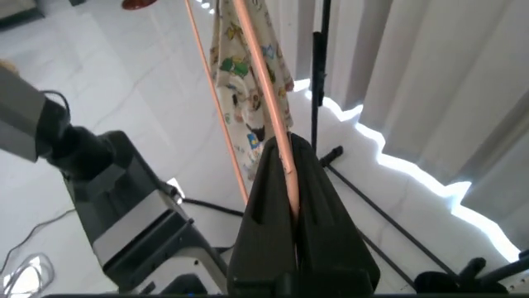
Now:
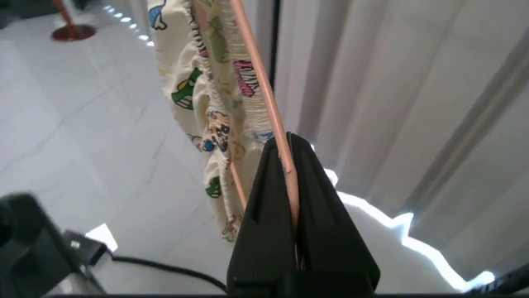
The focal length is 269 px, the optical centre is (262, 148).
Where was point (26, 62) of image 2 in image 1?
[103, 30]
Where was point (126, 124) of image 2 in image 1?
[186, 86]
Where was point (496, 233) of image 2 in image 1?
out of view
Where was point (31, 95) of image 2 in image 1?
[109, 60]
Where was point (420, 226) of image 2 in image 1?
[476, 194]
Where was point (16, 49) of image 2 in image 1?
[95, 18]
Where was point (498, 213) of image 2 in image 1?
out of view
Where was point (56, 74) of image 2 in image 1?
[127, 39]
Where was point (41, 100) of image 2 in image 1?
[116, 64]
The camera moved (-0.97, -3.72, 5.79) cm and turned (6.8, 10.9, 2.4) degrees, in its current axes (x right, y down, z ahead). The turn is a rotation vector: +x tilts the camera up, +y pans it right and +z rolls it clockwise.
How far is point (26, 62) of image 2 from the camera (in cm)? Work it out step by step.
In image 1: (103, 30)
Lens distortion: small
Without the rotation = (103, 30) rotated by (-6.8, -10.9, -2.4) degrees = (29, 61)
Shift in x = 29 - 26 = 3 px, too small to triangulate
Depth by eye ~ 220.0 cm
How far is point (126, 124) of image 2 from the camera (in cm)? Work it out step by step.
In image 1: (186, 86)
Lens distortion: small
Without the rotation = (186, 86) rotated by (-6.8, -10.9, -2.4) degrees = (127, 120)
Shift in y = 120 - 124 = -4 px, too small to triangulate
Depth by eye ~ 170.7 cm
